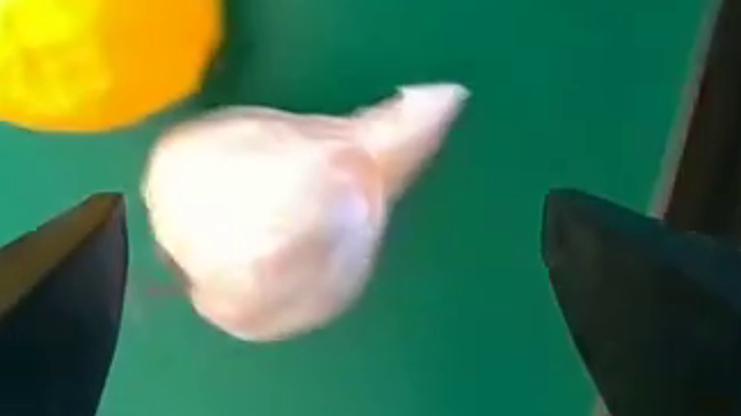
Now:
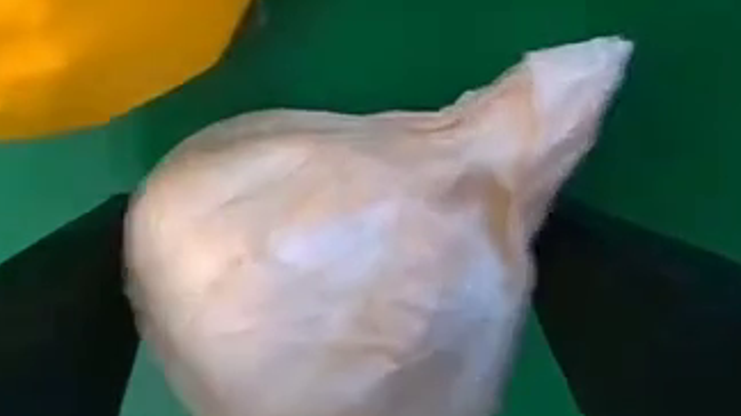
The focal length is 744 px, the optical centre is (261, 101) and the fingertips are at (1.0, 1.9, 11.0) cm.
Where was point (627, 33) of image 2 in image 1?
[460, 79]
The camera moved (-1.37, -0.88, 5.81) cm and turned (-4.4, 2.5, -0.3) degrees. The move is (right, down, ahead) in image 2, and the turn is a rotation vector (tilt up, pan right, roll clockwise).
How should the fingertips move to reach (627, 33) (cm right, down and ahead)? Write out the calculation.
Match in image 1: (460, 79)
Lens distortion: small
Without the rotation = (460, 79) rotated by (4.4, -2.5, 0.3) degrees = (427, 23)
Disparity in x = 427 − 627 = -200 px
Pixels from centre = 427 − 261 = 166 px
Depth = (focal length × move right − pixels from centre × move ahead) ÷ disparity = (744 × (-1.37) − 166 × 5.81) ÷ (-200) = (-1019.28 − 964.46) ÷ (-200) = -1983.74 ÷ (-200) = 9.9 cm
Right of the camera = (x − centre x) × depth ÷ focal length = (627 − 261) × 9.9 ÷ 744 = 4.9 cm
Down from the camera = (y − centre y) × depth ÷ focal length = (33 − 101) × 9.9 ÷ 744 = -0.9 cm
Offset = (right, down, depth) − fingertips = (4.9, -0.9, 9.9) − (1.0, 1.9, 11.0) = (3.9, -2.8, -1.1) cm
Between the fingers? no
